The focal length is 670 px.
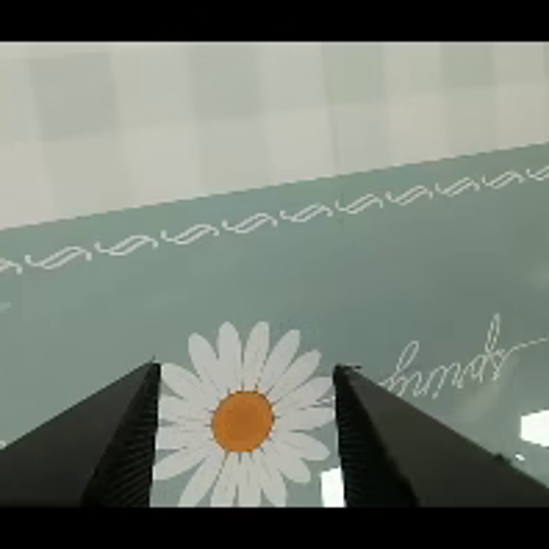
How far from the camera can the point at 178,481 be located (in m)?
0.364

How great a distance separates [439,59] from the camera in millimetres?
393

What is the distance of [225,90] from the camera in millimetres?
346

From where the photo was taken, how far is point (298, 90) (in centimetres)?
36.2

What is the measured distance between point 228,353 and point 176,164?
0.106 metres

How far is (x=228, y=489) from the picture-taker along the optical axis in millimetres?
376

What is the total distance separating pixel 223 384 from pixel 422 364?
132 mm

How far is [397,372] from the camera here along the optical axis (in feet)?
1.354

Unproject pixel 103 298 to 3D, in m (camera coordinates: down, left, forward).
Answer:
(0.012, 0.087, 0.337)

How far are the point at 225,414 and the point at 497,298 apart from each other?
7.63 inches

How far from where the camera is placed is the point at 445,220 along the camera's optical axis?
0.411m

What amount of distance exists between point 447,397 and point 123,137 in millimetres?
258

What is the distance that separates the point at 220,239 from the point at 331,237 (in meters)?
0.067

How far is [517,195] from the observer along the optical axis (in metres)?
0.430

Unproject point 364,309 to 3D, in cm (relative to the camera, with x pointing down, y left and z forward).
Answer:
(2.1, -5.3, 39.7)

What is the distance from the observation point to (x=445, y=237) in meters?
0.413

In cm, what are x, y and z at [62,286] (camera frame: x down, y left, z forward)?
(0.6, 10.6, 32.9)

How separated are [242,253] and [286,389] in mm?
84
